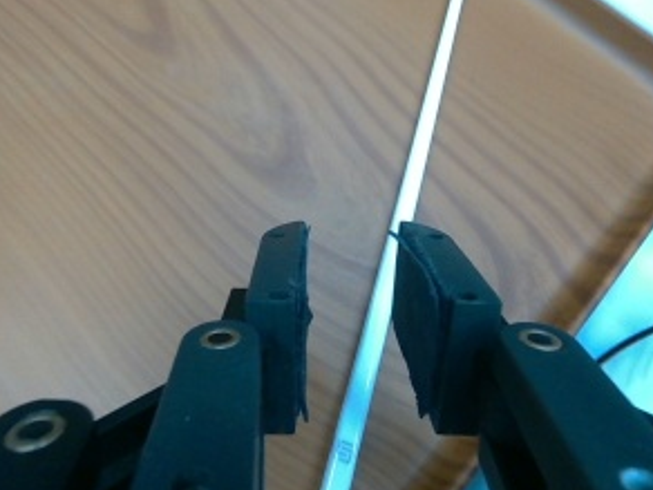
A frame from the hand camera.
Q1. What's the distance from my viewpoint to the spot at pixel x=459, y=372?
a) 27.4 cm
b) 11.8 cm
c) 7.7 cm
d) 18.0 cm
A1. c

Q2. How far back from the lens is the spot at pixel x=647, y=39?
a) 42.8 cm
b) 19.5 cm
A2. b

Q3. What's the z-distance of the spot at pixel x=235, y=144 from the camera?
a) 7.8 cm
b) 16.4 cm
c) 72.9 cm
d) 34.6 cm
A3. b

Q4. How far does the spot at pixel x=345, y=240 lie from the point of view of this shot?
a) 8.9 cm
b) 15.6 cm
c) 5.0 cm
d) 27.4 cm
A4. b

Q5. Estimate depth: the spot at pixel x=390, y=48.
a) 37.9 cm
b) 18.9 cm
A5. b

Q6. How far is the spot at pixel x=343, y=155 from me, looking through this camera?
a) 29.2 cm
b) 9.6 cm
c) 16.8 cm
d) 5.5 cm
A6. c

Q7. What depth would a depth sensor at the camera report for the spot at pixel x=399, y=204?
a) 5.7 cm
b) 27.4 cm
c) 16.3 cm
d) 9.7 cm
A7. c

